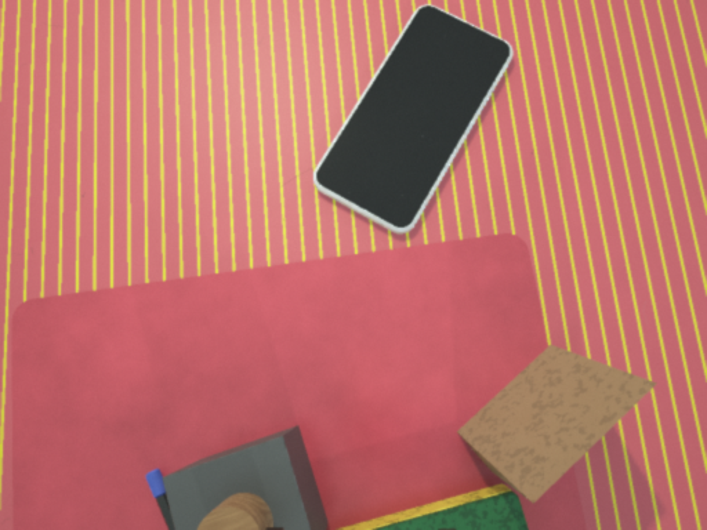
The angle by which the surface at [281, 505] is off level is 0 deg.
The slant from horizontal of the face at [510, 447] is 70 deg.
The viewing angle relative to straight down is 12 deg.
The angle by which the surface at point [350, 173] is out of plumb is 90 deg.
